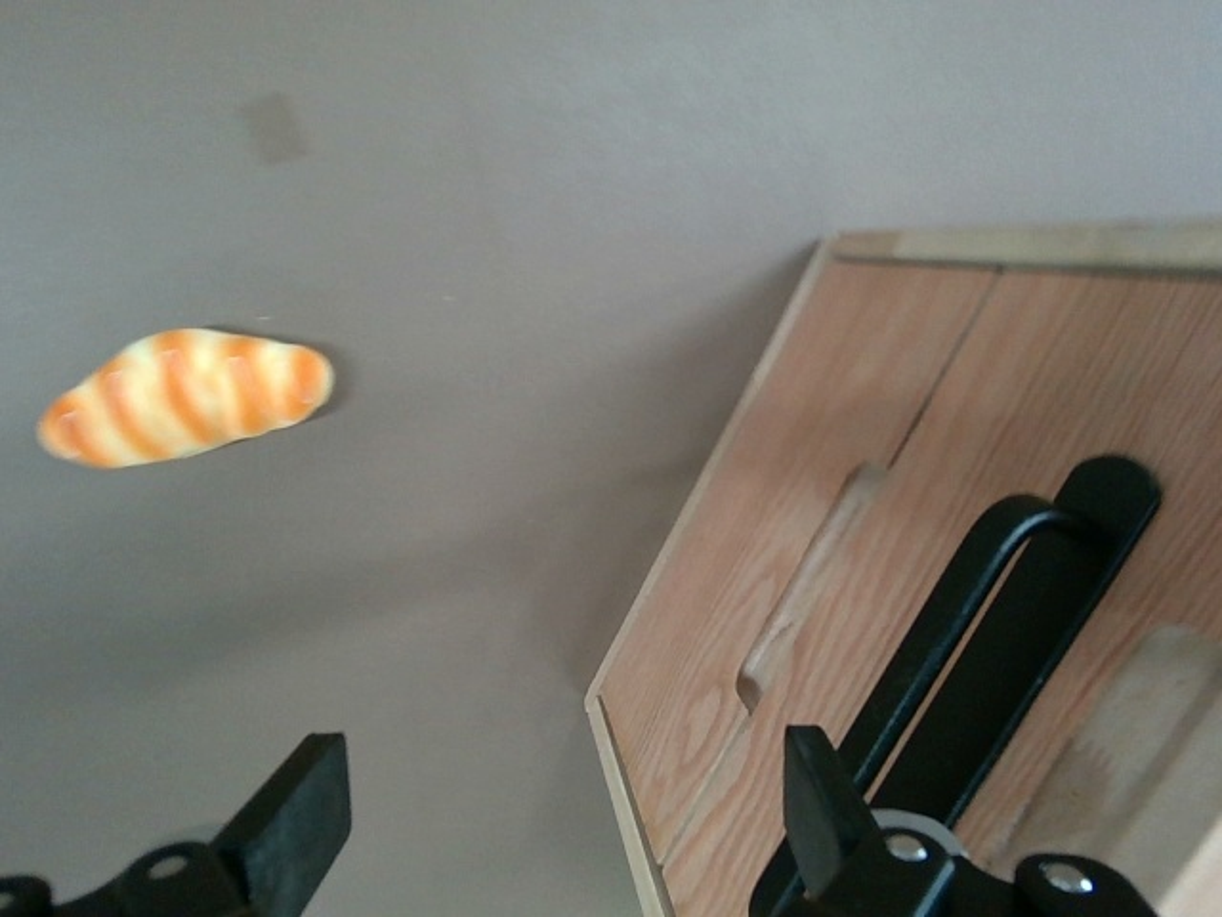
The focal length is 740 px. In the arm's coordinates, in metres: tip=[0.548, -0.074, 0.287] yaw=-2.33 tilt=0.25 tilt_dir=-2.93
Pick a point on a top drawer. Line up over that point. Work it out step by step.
Top drawer: pixel (953, 631)
Going straight down, the gripper lands at: (490, 416)
Error right in the picture: about 0.114 m
Error up in the picture: about -0.008 m
Picture right, in the arm's axes = (cos(yaw), sin(yaw)) = (cos(-2.33), sin(-2.33)) = (-0.688, -0.725)
Picture up, in the arm's axes = (-sin(yaw), cos(yaw)) = (0.725, -0.688)
Move = error right * picture right + error up * picture up = 0.114 * (-0.688, -0.725) + (-0.008) * (0.725, -0.688) = (-0.084, -0.077) m
New position = tip + move = (0.548, -0.074) + (-0.084, -0.077) = (0.464, -0.151) m
Distance to move = sqrt((-0.084)^2 + (-0.077)^2) = 0.114 m
Lined up to begin with (within 0.02 m)? 0.114 >= 0.02, so no
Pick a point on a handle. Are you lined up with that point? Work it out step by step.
Handle: pixel (995, 631)
Going straight down, the gripper lands at: (490, 416)
Error right in the picture: about 0.139 m
Error up in the picture: about -0.018 m
Picture right, in the arm's axes = (cos(yaw), sin(yaw)) = (cos(-2.33), sin(-2.33)) = (-0.688, -0.725)
Picture up, in the arm's axes = (-sin(yaw), cos(yaw)) = (0.725, -0.688)
Move = error right * picture right + error up * picture up = 0.139 * (-0.688, -0.725) + (-0.018) * (0.725, -0.688) = (-0.109, -0.088) m
New position = tip + move = (0.548, -0.074) + (-0.109, -0.088) = (0.439, -0.162) m
Distance to move = sqrt((-0.109)^2 + (-0.088)^2) = 0.140 m
Lined up (within 0.02 m)? 0.140 >= 0.02, so no
